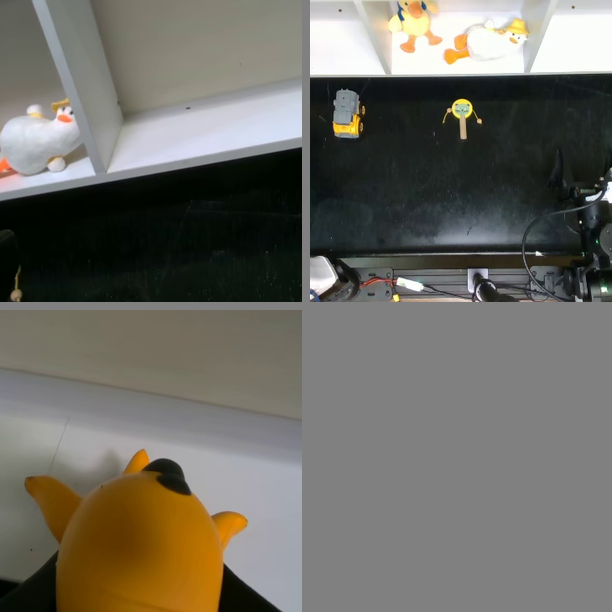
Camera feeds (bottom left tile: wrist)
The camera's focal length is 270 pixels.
Q: Does pixel [13, 515] appear closer to the camera than pixel [226, 390] in this picture?
A: yes
Q: Depth comparison between pixel [122, 530] and pixel [69, 464]: which is farther?
A: pixel [69, 464]
Q: How far into the scene is pixel [34, 371], counting from the camera, in inches? A rough figure will do.
A: 10 inches
Q: Distance of pixel [69, 464] relative to pixel [13, 515], in inches? A rough figure will do.
A: 2 inches
Q: dist pixel [34, 371] to pixel [80, 365], in inches? A rough figure will do.
A: 2 inches
